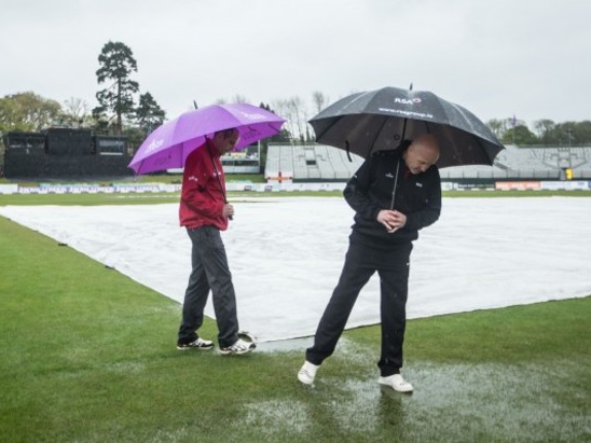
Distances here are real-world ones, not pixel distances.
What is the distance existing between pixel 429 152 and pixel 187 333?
8.22ft

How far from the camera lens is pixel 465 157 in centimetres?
450

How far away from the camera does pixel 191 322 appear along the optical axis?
195 inches

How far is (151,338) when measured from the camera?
5296 millimetres

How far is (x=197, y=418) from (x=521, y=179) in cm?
6757

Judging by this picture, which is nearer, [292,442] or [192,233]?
[292,442]

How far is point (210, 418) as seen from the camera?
3.47 metres

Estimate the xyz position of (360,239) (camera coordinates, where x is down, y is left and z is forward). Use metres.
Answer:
(0.13, -0.46, 4.18)

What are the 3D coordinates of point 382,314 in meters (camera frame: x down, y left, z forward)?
(0.65, -0.61, 4.19)

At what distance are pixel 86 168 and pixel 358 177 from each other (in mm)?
56040

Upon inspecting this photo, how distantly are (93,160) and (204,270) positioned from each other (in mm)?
54973

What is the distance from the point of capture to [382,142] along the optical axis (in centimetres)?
451

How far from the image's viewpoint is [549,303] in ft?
22.1

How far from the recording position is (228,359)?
4717 millimetres

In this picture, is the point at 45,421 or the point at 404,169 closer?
the point at 45,421

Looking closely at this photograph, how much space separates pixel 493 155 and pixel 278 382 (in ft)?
7.43

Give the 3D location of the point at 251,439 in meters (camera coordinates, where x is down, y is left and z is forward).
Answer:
(1.17, 0.23, 3.19)

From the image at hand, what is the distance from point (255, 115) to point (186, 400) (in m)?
2.11

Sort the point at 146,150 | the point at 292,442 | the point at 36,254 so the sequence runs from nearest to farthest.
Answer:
the point at 292,442 → the point at 146,150 → the point at 36,254

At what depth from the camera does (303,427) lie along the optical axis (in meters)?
3.37

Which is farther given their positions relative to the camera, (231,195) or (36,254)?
(231,195)

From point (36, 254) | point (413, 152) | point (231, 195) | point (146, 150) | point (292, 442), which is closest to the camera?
point (292, 442)

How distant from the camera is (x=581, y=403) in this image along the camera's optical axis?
373 cm
